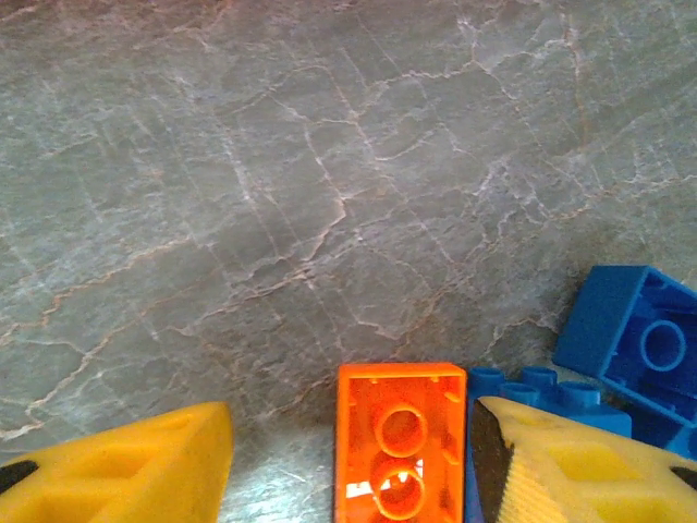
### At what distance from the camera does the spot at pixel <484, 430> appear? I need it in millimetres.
Maybe 83 mm.

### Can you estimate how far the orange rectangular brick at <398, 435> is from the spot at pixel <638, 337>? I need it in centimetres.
Straight line: 6.7 cm.

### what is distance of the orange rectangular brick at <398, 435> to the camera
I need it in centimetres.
It's about 11.0 cm away.

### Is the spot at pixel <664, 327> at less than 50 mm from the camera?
No

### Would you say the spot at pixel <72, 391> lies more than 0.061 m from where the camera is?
Yes

